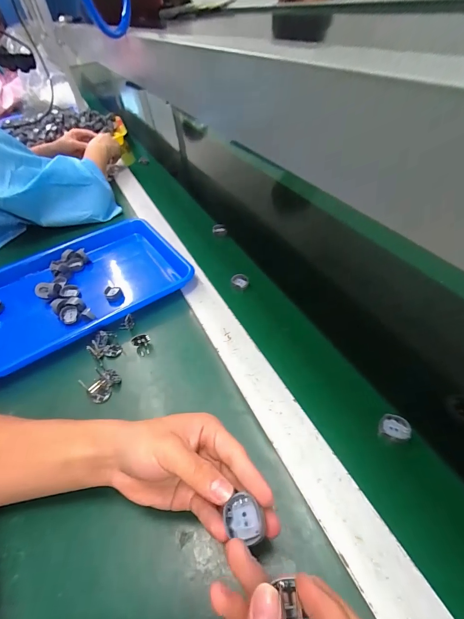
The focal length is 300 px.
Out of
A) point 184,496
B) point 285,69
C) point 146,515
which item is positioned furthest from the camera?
point 146,515

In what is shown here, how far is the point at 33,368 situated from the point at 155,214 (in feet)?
1.395

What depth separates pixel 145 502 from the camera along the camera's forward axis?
0.803ft

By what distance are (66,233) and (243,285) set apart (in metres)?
0.451

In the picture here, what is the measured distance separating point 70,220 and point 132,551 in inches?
25.02

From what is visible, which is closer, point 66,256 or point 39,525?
point 39,525

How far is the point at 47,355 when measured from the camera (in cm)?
41.5

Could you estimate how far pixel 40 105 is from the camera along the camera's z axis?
60.23 inches

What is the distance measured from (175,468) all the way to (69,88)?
6.669ft

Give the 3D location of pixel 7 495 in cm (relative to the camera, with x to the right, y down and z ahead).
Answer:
(-20.4, 16.9, 27.0)

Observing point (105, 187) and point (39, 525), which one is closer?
point (39, 525)

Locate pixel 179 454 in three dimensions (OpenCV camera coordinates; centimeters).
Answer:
(-3.9, 10.9, 22.2)

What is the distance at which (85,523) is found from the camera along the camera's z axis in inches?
10.96

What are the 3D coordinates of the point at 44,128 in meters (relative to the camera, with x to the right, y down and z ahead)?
(-0.680, -0.656, 1.077)

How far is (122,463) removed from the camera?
245mm

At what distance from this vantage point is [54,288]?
49.0 centimetres

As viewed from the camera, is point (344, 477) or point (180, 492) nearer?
point (180, 492)

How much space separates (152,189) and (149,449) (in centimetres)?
87.8

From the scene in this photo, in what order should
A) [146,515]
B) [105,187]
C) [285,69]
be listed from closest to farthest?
1. [285,69]
2. [146,515]
3. [105,187]

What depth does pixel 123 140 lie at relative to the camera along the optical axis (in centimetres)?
107.4

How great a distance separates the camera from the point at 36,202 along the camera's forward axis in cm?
61.3

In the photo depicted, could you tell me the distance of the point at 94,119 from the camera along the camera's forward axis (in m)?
1.174

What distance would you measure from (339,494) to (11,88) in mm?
2361
